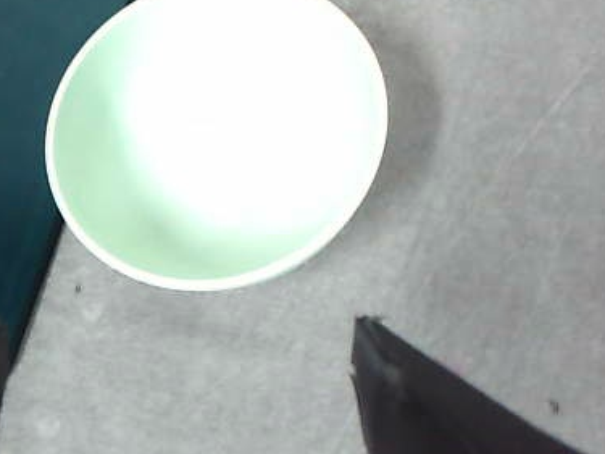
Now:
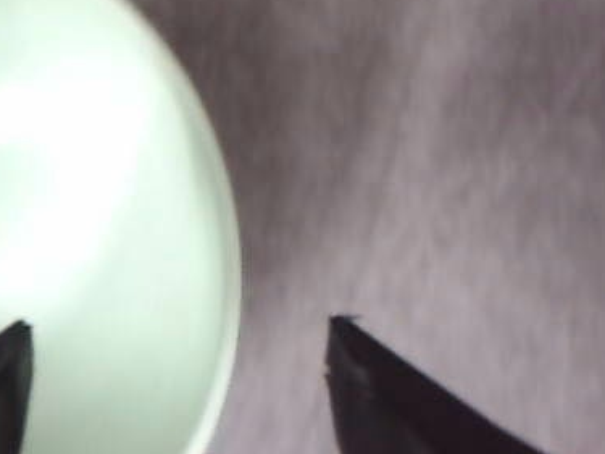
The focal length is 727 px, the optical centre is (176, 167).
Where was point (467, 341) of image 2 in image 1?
[499, 237]
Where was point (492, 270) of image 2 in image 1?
[514, 199]
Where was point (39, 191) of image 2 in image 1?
[244, 147]
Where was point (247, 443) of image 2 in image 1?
[361, 296]
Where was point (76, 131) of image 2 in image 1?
[271, 116]
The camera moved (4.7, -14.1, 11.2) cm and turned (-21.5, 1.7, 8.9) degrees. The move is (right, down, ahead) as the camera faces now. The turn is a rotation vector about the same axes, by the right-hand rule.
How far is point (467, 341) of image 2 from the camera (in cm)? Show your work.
Same point in image 1: (499, 237)
Lens distortion: small
With the camera's turn undone = (499, 237) rotated by (21.5, -1.7, -8.9) degrees = (474, -92)
Parallax in y = -92 − 341 = -433 px
Pixels from centre = -92 − 167 = -259 px
Depth = (focal length × move down − pixels from centre × move ahead) / parallax = (727 × (-14.1) − (-259) × 11.2) / (-433) = (-10250.7 − (-2900.8)) / (-433) = -7349.9 / (-433) = 17.0 cm
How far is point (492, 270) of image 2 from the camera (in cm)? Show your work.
Same point in image 1: (514, 199)
Lens distortion: small
With the camera's turn undone = (514, 199) rotated by (21.5, -1.7, -8.9) degrees = (489, -136)
Parallax in y = -136 − 270 = -406 px
Pixels from centre = -136 − 167 = -303 px
Depth = (focal length × move down − pixels from centre × move ahead) / parallax = (727 × (-14.1) − (-303) × 11.2) / (-406) = (-10250.7 − (-3393.6)) / (-406) = -6857.1 / (-406) = 16.9 cm
